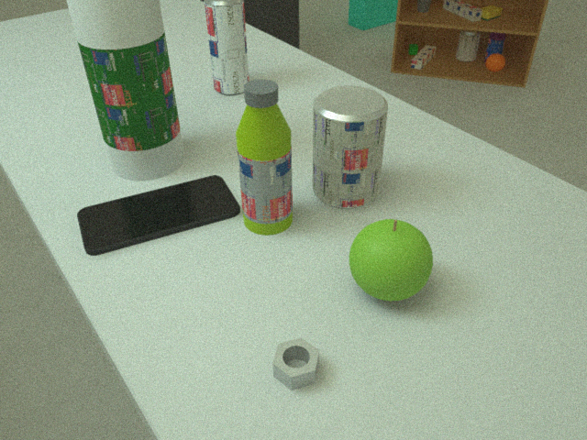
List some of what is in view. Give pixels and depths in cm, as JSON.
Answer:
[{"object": "bottle", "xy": [264, 160], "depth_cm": 48.8}, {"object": "nut", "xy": [292, 354], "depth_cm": 41.9}]

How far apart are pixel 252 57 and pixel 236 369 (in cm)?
62.6

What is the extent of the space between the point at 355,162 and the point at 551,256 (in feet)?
0.679

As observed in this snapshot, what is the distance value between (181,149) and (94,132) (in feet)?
0.498

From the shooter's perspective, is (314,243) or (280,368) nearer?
(280,368)

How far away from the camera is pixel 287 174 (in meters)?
0.511

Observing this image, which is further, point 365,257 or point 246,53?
point 246,53

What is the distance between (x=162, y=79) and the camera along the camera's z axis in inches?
22.49

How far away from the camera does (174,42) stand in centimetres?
96.5

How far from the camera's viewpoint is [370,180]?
55.6 cm

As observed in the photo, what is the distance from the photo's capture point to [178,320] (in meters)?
0.457

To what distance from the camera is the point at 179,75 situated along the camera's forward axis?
0.852 metres

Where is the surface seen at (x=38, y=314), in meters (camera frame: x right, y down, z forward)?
(-0.601, 0.224, 1.274)

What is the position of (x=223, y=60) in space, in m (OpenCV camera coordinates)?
(-0.098, -0.224, 0.756)

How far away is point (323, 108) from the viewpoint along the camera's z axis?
0.520 meters

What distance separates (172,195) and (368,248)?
9.65 inches

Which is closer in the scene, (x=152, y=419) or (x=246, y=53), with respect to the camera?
(x=152, y=419)

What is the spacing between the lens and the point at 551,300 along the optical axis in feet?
1.540
